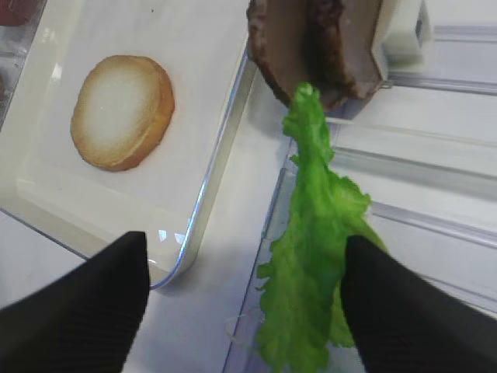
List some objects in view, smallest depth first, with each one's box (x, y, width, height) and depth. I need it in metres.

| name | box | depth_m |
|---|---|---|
| white plastic block | [383, 0, 50, 64] | 0.173 |
| clear plastic container | [224, 0, 273, 373] | 0.202 |
| round bread bun | [71, 55, 104, 117] | 0.293 |
| white tray | [0, 0, 251, 286] | 0.352 |
| clear plastic container | [0, 0, 46, 130] | 0.406 |

